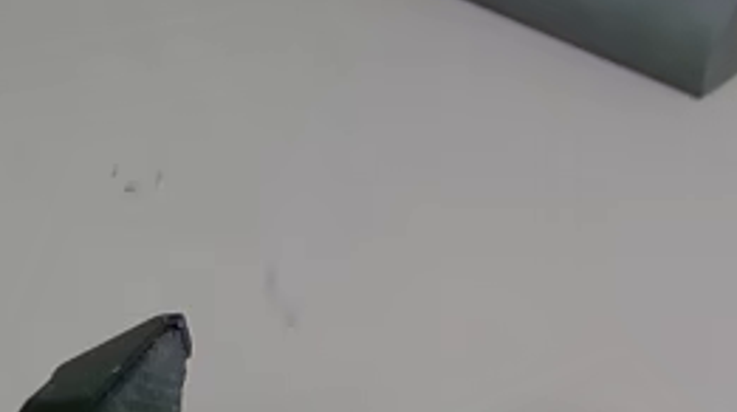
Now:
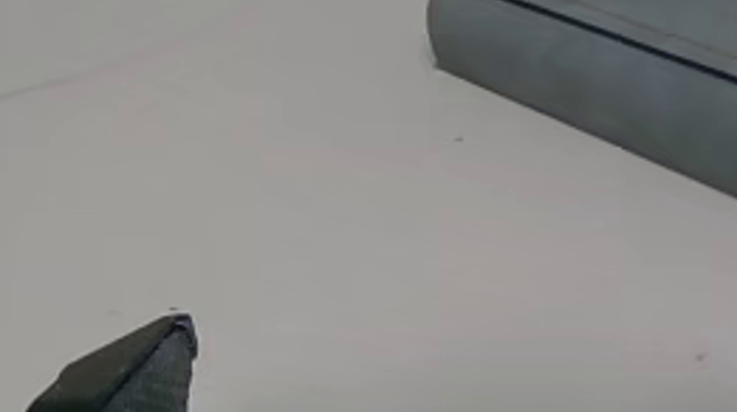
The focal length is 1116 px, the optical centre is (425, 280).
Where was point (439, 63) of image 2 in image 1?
out of view
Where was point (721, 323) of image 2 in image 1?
[539, 97]
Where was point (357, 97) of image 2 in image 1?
out of view
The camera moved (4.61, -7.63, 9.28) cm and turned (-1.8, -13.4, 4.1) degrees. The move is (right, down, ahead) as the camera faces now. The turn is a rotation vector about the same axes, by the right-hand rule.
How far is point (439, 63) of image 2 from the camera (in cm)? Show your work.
Match in image 1: out of view, so can't triangulate
Depth ≈ 29.4 cm
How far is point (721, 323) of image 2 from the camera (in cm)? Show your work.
Match in image 1: (539, 97)
Lens distortion: small
Without the rotation = (539, 97) rotated by (1.8, 13.4, -4.1) degrees = (800, 32)
Disparity in y = 32 - 323 = -291 px
Pixels from centre = 32 - 280 = -248 px
Depth = (focal length × move down - pixels from centre × move ahead) / disparity = (1116 × (-7.63) - (-248) × 9.28) / (-291) = (-8515.08 - (-2301.44)) / (-291) = -6213.64 / (-291) = 21.4 cm
